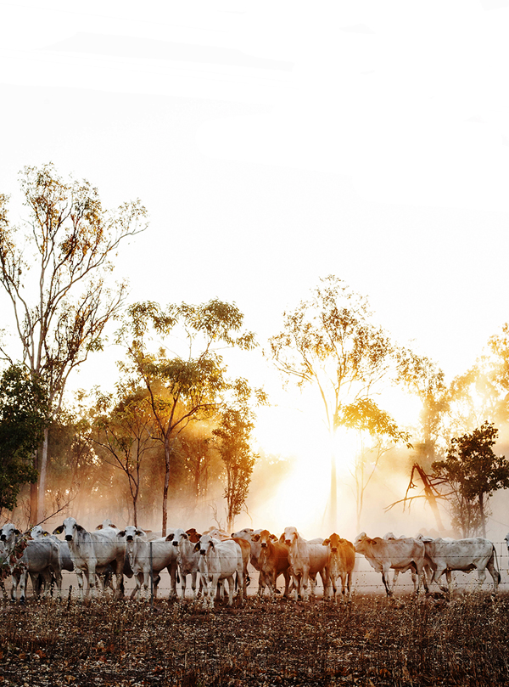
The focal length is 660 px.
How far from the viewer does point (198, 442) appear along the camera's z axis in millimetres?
54594

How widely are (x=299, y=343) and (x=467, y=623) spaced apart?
21021 mm

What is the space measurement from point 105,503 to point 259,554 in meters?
53.4

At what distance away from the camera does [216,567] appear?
1752 centimetres

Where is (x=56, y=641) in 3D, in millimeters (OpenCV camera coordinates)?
(-3371, 5067, 11164)

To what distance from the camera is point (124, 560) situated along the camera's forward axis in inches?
753

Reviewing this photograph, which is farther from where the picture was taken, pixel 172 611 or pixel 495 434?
pixel 495 434

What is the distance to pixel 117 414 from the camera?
30719 mm

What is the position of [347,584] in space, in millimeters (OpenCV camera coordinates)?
(2978, 7724, 21031)

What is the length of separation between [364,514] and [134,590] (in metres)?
50.8

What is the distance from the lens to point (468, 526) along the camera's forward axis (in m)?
33.8

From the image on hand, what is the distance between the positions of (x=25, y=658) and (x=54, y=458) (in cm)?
4045

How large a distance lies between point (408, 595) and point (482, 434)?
40.7 feet

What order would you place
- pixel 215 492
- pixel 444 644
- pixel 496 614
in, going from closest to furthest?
pixel 444 644
pixel 496 614
pixel 215 492

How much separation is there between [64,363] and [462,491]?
66.3 ft

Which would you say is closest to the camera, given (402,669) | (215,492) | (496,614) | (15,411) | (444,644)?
(402,669)

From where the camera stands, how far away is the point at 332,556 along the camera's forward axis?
64.9ft

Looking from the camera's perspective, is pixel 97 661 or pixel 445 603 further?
pixel 445 603

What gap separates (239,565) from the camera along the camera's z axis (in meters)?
18.5

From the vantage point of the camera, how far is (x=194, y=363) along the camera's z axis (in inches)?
1086

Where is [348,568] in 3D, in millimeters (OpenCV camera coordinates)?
(2847, 6827, 19922)

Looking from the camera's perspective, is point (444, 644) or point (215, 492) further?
point (215, 492)

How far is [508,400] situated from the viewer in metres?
46.8
